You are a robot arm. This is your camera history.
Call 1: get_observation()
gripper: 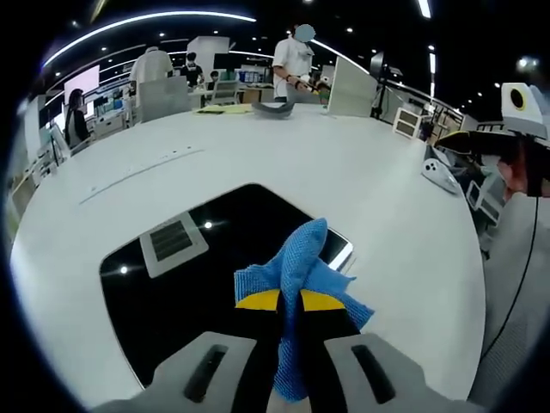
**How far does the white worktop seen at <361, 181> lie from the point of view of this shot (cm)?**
30.2

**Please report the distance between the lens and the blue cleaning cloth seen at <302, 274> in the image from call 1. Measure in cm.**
12.1

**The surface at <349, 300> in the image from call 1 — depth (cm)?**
10.6

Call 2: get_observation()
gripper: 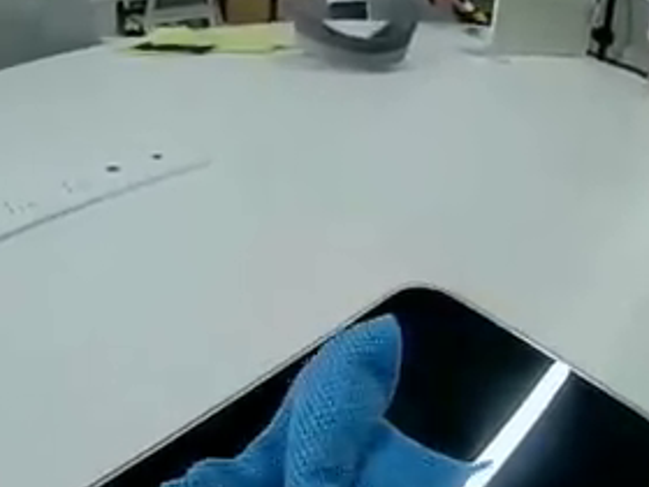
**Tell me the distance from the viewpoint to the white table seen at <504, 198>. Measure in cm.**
32.6

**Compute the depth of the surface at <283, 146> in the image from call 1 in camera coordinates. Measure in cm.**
38.2

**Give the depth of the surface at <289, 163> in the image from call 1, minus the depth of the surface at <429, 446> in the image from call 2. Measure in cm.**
16.8

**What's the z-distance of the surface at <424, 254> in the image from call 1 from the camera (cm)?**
17.9

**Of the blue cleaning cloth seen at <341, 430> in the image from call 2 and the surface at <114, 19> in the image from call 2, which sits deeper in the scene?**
surface at <114, 19> in the image from call 2

